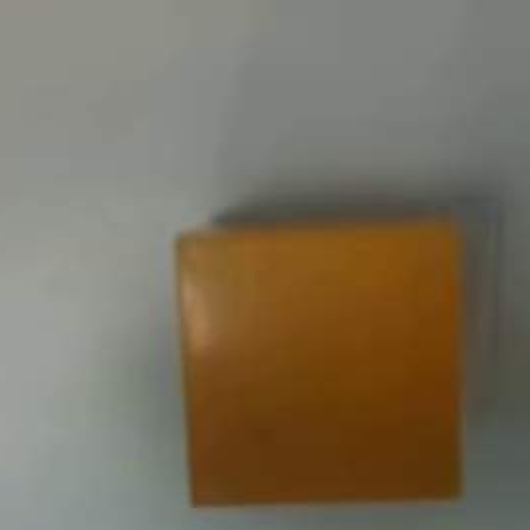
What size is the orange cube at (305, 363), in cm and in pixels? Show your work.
Physical span ≈ 4.0 cm
Edge pixels: (182, 369), (464, 356)
Apparent span = √((464 - 182)² + (369 - 356)²) = 282 px
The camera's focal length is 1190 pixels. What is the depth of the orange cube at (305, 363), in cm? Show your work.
Distance from the camera = focal length · physical span / apparent span = 1190 · 4.0 / 282 = 16.9 cm
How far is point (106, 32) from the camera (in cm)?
19.9
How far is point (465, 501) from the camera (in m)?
0.213
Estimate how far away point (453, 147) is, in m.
0.201
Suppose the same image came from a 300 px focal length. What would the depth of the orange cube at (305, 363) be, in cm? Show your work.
Distance from the camera = focal length · physical span / apparent span = 300 · 4.0 / 282 = 4.3 cm
